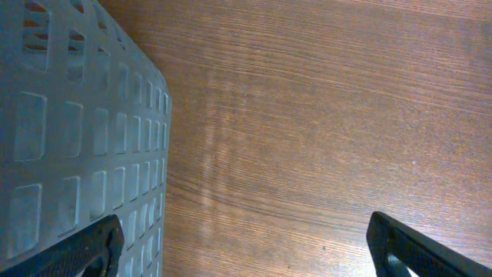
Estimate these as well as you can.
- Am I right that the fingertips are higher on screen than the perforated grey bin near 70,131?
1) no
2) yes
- 1)
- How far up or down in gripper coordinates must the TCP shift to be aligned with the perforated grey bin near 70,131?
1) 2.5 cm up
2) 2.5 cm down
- 1)
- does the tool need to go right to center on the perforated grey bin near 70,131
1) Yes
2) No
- 2)
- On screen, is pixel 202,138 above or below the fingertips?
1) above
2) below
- 1)
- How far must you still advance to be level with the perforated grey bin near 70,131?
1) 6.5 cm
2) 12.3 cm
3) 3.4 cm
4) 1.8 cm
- 3)
